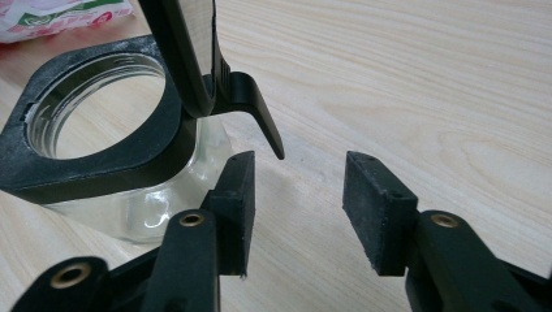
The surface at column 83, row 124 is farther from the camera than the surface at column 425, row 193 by 6.3cm.
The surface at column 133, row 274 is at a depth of 6.2cm.
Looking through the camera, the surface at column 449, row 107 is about 18.7cm away.
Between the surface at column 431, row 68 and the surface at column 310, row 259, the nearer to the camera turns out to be the surface at column 310, row 259.
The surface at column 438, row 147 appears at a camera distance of 17.3cm.
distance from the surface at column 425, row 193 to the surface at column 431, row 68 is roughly 10.3cm
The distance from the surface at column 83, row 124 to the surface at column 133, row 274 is 20.7cm.
